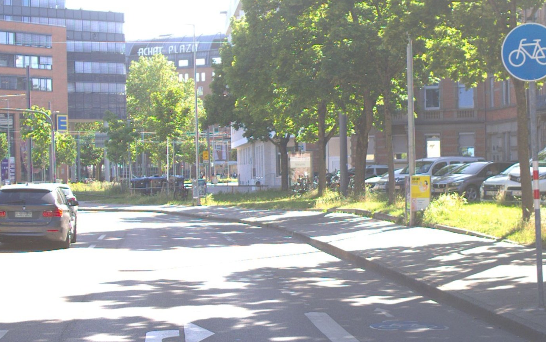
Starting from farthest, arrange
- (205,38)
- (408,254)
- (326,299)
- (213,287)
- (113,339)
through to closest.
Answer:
(205,38)
(408,254)
(213,287)
(326,299)
(113,339)

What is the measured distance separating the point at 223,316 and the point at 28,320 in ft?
7.13

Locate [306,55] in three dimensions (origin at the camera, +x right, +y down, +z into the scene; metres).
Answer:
(1.14, -3.93, 46.35)

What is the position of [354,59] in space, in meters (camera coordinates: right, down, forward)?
(2.44, -3.29, 40.34)

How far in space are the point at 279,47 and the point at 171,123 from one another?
86.7 feet

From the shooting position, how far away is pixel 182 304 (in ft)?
54.7

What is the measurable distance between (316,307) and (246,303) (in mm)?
944

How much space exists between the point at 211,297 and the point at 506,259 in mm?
5687

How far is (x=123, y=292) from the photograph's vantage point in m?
18.5

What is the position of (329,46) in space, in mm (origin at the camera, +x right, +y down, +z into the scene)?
(1780, -3880, 42574)

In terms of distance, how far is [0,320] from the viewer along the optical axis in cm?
1472

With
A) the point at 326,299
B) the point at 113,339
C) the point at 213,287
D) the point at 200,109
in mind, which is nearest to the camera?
the point at 113,339

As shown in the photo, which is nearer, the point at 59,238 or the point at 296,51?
the point at 59,238

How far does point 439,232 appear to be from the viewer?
30.3 metres

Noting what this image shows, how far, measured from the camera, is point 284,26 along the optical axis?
45.3m

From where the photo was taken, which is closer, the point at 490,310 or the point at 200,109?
the point at 490,310

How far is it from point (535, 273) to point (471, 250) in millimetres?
5213

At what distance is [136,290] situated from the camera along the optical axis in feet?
60.9

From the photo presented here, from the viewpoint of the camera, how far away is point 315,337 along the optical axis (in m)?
13.4

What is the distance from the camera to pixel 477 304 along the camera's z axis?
1536 centimetres

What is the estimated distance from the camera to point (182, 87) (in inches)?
2852

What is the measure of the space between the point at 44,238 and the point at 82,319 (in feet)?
43.3
